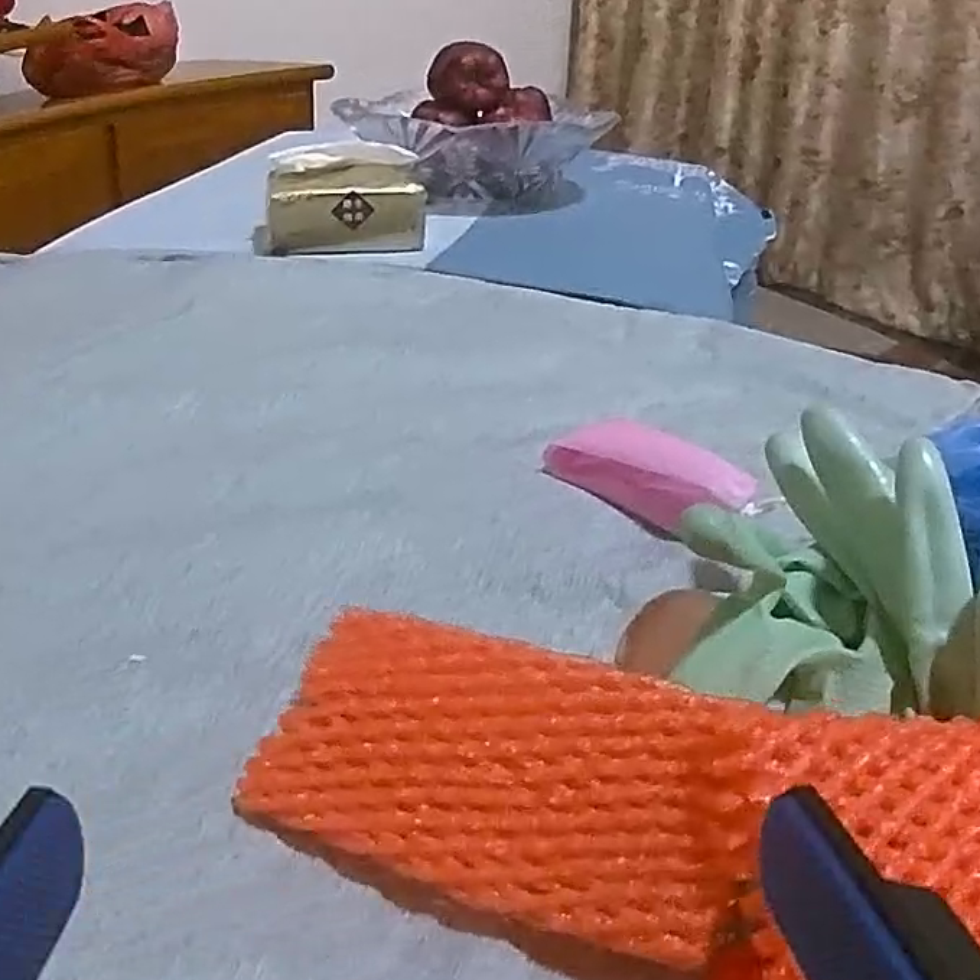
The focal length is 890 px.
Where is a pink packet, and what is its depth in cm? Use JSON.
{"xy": [635, 466], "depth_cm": 34.1}
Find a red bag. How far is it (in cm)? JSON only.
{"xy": [114, 49], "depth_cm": 114.8}
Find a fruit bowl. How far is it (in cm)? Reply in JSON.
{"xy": [468, 166], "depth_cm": 71.8}
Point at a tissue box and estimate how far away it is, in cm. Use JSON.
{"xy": [339, 198], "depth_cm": 60.0}
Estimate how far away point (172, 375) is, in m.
0.45
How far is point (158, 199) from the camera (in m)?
0.80
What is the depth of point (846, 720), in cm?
18.0
